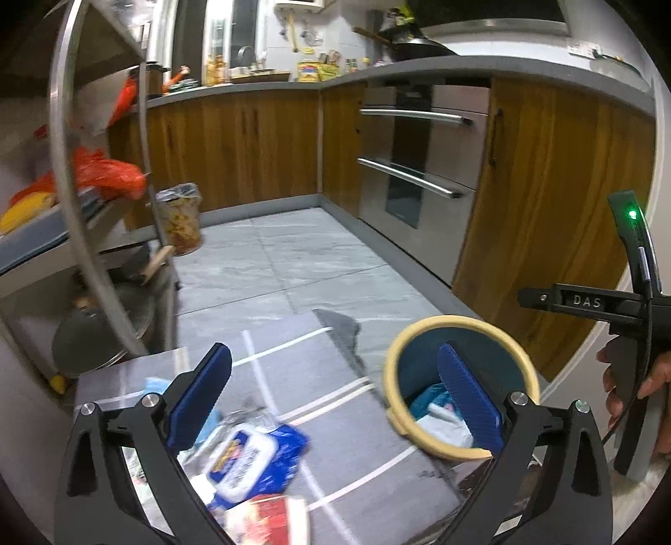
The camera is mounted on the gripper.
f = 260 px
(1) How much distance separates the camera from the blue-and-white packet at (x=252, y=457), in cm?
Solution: 22.5
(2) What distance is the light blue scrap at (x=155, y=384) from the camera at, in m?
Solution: 0.285
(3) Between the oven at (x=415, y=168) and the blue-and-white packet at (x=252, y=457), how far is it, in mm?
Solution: 853
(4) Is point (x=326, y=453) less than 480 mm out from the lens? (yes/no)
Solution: Yes
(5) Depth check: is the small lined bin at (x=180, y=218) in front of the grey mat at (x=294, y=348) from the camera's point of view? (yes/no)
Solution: No
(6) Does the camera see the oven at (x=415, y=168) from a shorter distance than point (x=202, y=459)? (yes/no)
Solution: No
